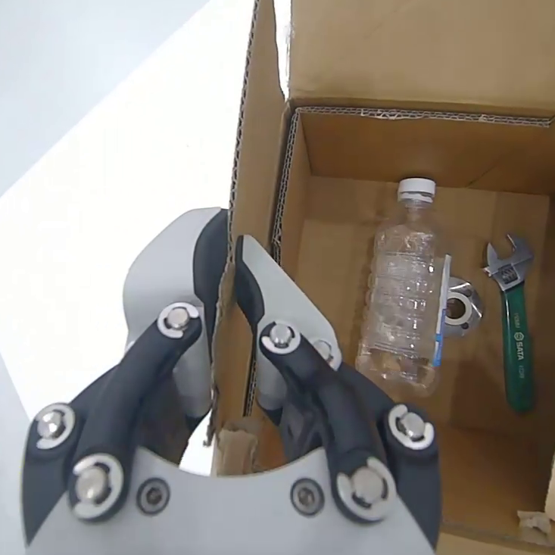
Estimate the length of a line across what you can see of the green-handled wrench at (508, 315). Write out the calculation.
True size ≈ 13.5 cm
Edges: (508, 235), (509, 406)
Apparent size = sqrt((509 - 508)^2 + (406 - 235)^2) = 171 px
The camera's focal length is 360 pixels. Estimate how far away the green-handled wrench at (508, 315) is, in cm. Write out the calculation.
Depth = focal length * true size / apparent size = 360 * 13.5 / 171 = 28.4 cm
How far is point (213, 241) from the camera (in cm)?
12.0
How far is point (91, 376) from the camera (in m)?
0.464
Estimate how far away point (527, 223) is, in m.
0.274
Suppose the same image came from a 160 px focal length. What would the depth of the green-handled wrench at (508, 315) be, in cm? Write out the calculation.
Depth = focal length * true size / apparent size = 160 * 13.5 / 171 = 12.6 cm
